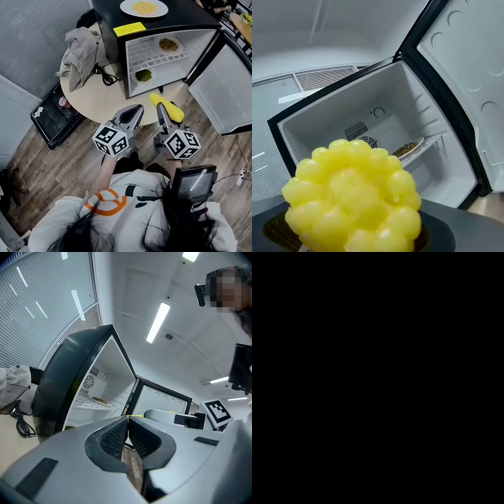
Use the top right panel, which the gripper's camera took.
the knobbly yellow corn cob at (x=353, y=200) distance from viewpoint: 3 in.
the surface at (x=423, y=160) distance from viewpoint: 20 in.
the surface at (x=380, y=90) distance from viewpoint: 18 in.
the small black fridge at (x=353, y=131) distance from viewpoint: 19 in.
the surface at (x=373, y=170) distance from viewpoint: 3 in.
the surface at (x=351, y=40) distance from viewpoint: 96 in.
